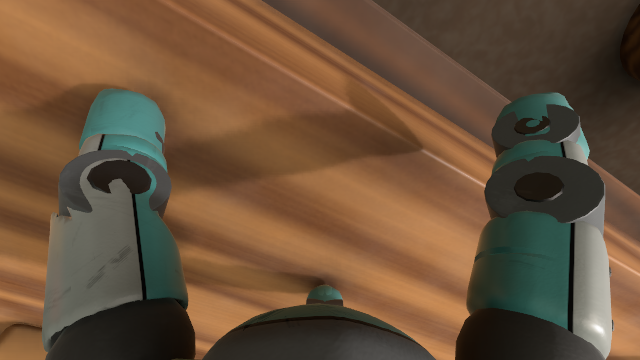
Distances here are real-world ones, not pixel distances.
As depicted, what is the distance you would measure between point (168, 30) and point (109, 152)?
1.86 inches

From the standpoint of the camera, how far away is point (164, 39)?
9.5 centimetres

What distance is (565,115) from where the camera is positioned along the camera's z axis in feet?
0.26

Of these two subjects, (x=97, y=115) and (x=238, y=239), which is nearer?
(x=97, y=115)

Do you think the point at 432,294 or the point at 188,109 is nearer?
the point at 188,109

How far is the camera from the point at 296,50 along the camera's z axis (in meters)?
0.12

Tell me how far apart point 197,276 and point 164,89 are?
4.98 inches

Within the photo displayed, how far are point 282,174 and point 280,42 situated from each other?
5.7 centimetres

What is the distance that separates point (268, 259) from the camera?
0.556ft

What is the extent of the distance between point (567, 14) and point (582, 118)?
1.431 ft

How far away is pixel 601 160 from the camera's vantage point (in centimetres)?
122.6

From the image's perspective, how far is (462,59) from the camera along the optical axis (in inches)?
38.82

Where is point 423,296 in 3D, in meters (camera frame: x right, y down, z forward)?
(0.070, 0.079, 0.190)

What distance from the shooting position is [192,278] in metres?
0.18

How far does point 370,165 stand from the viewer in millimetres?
124

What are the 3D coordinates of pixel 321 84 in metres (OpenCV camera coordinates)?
(0.001, -0.037, 0.108)

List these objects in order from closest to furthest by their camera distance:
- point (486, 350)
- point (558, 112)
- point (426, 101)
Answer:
point (486, 350)
point (558, 112)
point (426, 101)

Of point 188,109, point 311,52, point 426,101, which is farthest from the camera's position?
point 426,101

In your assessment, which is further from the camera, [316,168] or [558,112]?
[316,168]

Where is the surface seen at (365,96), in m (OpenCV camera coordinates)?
(0.021, -0.038, 0.128)

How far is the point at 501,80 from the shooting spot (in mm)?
1027

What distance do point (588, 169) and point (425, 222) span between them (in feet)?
0.28

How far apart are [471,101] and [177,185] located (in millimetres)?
187
